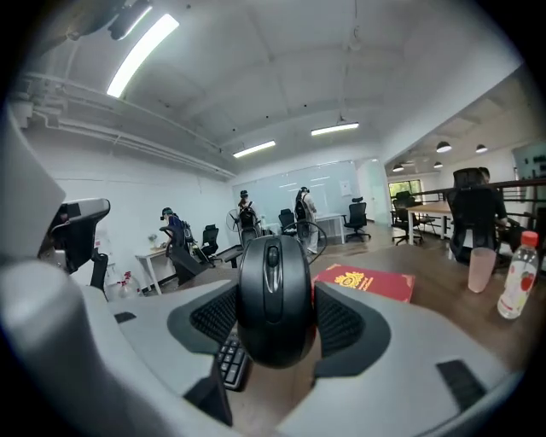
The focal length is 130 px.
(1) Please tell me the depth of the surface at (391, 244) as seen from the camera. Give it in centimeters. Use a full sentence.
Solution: The distance between the lens and the surface at (391, 244) is 223 cm.
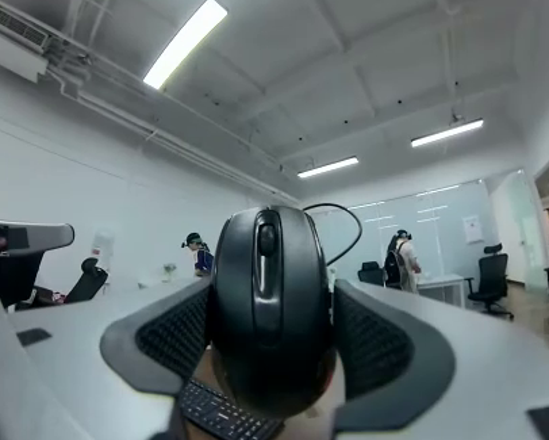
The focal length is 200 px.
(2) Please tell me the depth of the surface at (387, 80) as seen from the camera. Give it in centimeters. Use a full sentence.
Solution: The distance between the lens and the surface at (387, 80) is 260 cm.
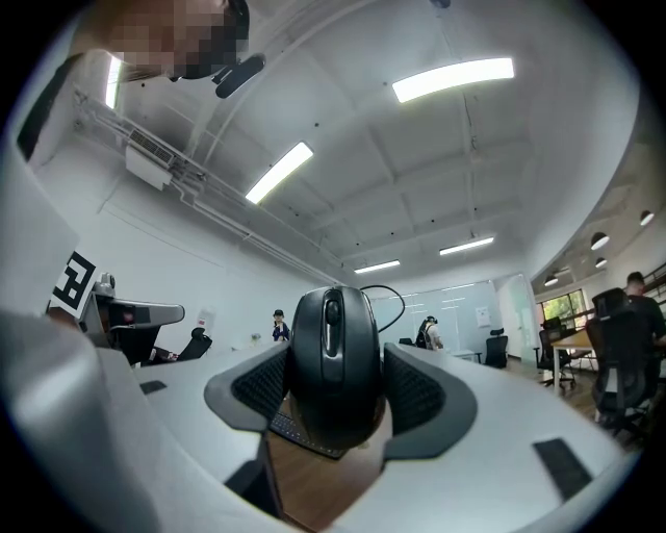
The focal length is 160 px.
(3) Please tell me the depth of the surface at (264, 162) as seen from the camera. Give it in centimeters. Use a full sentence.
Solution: The distance between the lens and the surface at (264, 162) is 239 cm.
